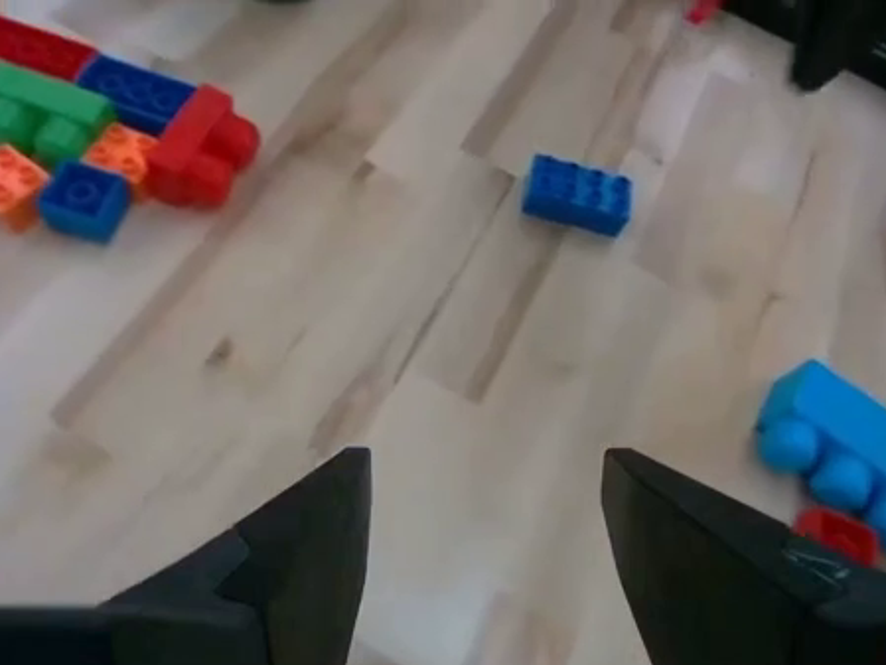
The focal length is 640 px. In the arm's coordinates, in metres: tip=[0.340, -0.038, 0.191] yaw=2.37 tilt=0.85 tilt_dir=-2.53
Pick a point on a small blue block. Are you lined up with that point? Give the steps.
Small blue block: at (85, 196)
Going straight down, the gripper lands at: (360, 609)
Error right in the image: about -0.155 m
Error up in the image: about 0.192 m
Image right, in the arm's axes = (cos(yaw), sin(yaw)) = (cos(2.37), sin(2.37)) = (-0.717, 0.697)
Image up, in the arm's axes = (-sin(yaw), cos(yaw)) = (-0.697, -0.717)
Move = error right * image right + error up * image up = -0.155 * (-0.717, 0.697) + 0.192 * (-0.697, -0.717) = (-0.023, -0.246) m
Goal = tip + move = (0.340, -0.038) + (-0.023, -0.246) = (0.317, -0.284) m
Length of the move = sqrt((-0.023)^2 + (-0.246)^2) = 0.247 m
Lined up (within 0.02 m)? 0.247 >= 0.02, so no
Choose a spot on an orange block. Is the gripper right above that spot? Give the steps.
Orange block: at (2, 184)
Going straight down, the gripper lands at: (360, 609)
Error right in the image: about -0.191 m
Error up in the image: about 0.189 m
Image right, in the arm's axes = (cos(yaw), sin(yaw)) = (cos(2.37), sin(2.37)) = (-0.717, 0.697)
Image up, in the arm's axes = (-sin(yaw), cos(yaw)) = (-0.697, -0.717)
Move = error right * image right + error up * image up = -0.191 * (-0.717, 0.697) + 0.189 * (-0.697, -0.717) = (0.005, -0.269) m
Goal = tip + move = (0.340, -0.038) + (0.005, -0.269) = (0.345, -0.307) m
Length of the move = sqrt(0.005^2 + (-0.269)^2) = 0.269 m
Lined up (within 0.02 m)? 0.269 >= 0.02, so no
